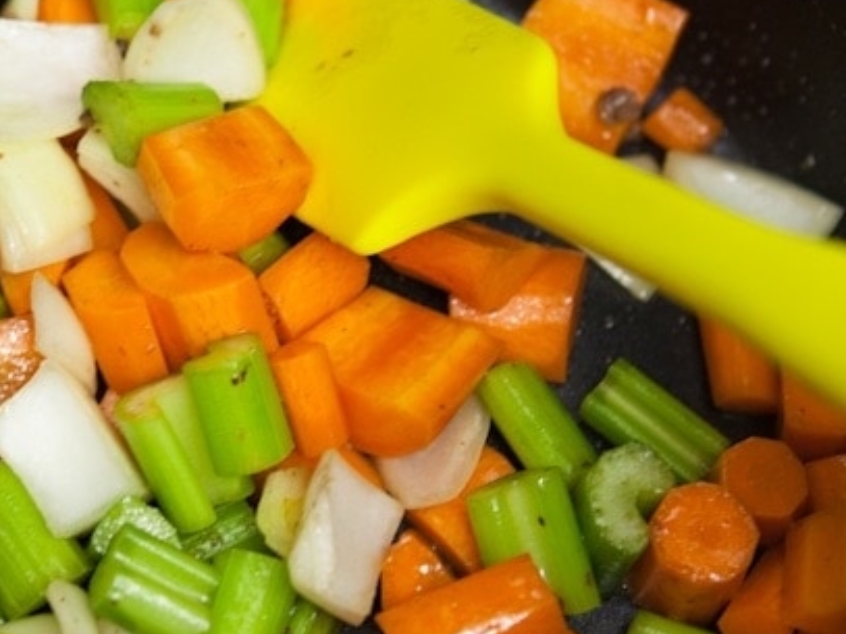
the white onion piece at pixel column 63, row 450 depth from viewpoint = 18 inches
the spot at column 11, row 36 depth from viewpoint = 19 inches
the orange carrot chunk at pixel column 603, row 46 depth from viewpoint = 20 inches
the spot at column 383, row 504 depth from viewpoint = 18 inches
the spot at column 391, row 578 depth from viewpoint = 18 inches
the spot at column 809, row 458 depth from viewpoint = 19 inches
